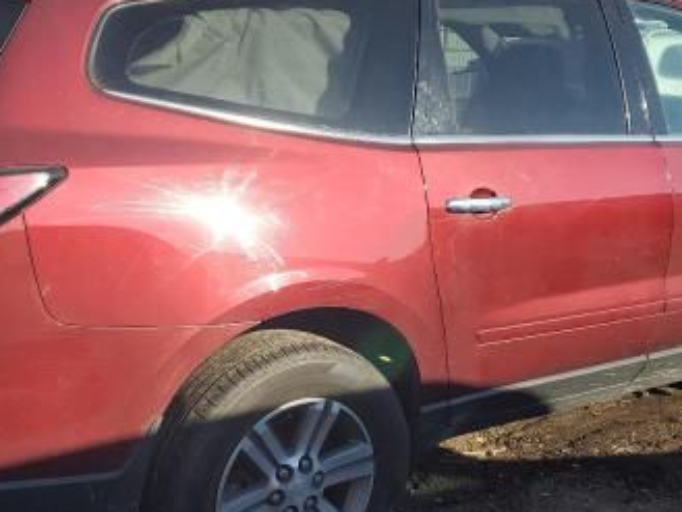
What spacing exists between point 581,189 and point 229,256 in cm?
127

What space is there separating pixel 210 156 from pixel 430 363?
0.92 metres

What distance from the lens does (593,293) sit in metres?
3.40

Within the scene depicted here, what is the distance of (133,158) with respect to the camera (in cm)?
249

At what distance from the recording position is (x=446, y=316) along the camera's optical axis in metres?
3.03

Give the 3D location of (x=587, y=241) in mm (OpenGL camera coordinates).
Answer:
(774, 45, -3321)

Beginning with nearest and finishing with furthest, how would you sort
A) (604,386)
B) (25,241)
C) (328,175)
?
(25,241), (328,175), (604,386)

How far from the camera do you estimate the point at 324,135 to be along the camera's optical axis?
282 centimetres

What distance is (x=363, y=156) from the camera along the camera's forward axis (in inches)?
112

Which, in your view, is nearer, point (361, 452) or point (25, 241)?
point (25, 241)

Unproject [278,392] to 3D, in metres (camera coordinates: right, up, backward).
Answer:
(-0.16, -0.35, -2.70)

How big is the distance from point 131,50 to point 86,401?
866 millimetres

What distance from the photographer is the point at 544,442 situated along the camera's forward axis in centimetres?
412

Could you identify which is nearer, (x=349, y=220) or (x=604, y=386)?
(x=349, y=220)

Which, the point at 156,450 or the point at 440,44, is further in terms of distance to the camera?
the point at 440,44

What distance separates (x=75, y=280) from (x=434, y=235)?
40.7 inches

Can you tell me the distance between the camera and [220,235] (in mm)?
2561

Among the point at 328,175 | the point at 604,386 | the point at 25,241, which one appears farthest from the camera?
the point at 604,386

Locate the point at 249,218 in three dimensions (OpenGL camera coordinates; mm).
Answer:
(-226, 92, -2606)

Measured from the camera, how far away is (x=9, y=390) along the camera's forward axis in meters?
2.38

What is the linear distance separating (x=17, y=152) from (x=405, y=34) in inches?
48.2

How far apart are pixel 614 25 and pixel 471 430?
1465 mm

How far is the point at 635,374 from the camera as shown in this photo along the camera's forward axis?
3682 millimetres
